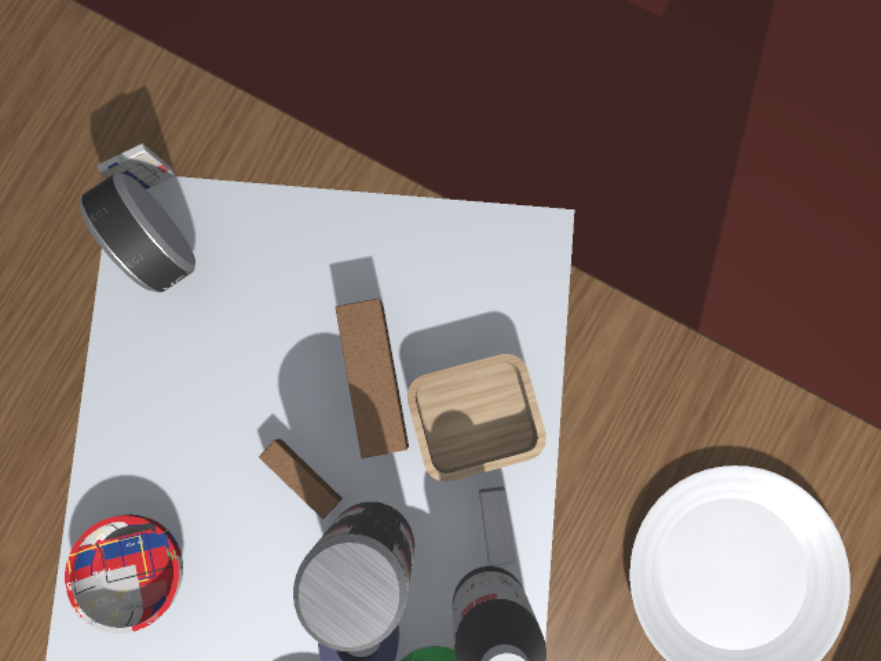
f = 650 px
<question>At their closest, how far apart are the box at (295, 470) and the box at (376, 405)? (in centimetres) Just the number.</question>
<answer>4</answer>
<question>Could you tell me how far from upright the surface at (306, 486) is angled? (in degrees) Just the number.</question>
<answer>90</answer>
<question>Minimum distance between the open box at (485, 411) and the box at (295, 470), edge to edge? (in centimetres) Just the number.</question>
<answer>7</answer>
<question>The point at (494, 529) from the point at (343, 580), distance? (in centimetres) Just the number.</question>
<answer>14</answer>
